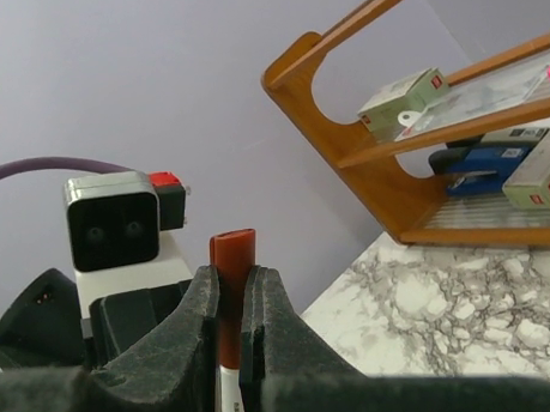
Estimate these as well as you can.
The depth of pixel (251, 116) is 0.803 m.
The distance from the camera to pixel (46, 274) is 0.300 m.
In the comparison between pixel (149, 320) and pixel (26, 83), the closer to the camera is pixel (149, 320).
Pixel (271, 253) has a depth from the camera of 0.826 m.
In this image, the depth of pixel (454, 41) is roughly 0.877 m.
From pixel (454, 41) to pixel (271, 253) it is 0.469 m.
